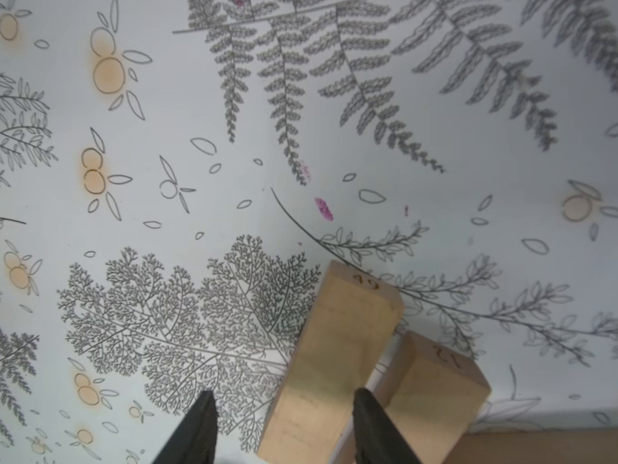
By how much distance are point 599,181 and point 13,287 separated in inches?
8.83

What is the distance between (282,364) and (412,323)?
0.052 m

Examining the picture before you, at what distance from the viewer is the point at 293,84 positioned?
9.8 cm

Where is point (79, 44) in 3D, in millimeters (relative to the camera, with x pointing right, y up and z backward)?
(-82, 62, -101)

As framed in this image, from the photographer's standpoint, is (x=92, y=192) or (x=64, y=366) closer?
(x=92, y=192)

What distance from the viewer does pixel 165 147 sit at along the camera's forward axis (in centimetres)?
10.7

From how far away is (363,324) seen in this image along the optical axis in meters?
0.099

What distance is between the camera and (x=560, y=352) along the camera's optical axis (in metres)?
0.110

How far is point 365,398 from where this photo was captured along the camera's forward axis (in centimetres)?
9.1

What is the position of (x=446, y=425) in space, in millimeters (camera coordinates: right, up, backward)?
(44, -59, -105)

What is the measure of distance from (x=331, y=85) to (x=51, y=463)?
219 millimetres

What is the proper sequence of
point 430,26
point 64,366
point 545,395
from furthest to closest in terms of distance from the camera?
point 64,366 → point 545,395 → point 430,26

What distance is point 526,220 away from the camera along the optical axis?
3.99 inches

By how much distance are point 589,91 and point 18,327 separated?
0.232 meters

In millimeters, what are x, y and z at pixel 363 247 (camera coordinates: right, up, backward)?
(18, -5, -108)

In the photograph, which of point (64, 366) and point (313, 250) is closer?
point (313, 250)

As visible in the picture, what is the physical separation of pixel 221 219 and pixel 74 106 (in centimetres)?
6.8

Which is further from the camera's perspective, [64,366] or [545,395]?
[64,366]

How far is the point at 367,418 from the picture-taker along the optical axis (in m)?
0.084

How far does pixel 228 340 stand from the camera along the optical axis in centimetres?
12.2

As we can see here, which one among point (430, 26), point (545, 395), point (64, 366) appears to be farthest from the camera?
point (64, 366)

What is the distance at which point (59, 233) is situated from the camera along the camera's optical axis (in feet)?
0.391
